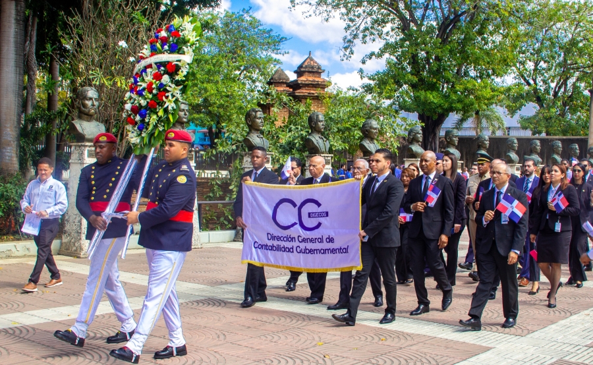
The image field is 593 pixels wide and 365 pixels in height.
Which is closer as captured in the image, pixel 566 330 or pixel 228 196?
pixel 566 330

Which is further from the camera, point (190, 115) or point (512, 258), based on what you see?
point (190, 115)

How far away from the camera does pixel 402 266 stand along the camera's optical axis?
32.8 feet

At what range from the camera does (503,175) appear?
7.09m

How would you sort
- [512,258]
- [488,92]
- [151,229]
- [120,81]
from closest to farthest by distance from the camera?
[151,229] < [512,258] < [120,81] < [488,92]

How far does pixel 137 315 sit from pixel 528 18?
90.3ft

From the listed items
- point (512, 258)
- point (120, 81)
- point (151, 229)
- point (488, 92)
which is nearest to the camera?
point (151, 229)

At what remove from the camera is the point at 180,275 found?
33.7 feet

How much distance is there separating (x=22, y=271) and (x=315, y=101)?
554 inches

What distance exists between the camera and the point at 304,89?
22469mm

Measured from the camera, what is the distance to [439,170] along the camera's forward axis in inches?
364

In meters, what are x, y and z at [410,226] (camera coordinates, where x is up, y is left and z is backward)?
(-0.58, -1.49, -7.99)

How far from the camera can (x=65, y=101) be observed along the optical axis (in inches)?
669

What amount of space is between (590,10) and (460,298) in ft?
107

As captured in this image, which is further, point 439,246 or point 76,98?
point 76,98

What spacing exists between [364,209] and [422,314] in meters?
1.49

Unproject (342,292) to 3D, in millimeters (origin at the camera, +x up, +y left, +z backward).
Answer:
(-1420, -589, -7840)

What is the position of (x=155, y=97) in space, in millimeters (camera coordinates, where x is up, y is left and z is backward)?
(833, 1380, -5949)

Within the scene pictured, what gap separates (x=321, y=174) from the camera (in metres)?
8.34

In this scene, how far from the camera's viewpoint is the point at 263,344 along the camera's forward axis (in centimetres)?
605

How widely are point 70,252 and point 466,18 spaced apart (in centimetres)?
2311

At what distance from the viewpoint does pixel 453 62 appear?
94.8 ft

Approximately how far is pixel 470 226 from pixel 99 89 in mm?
10803
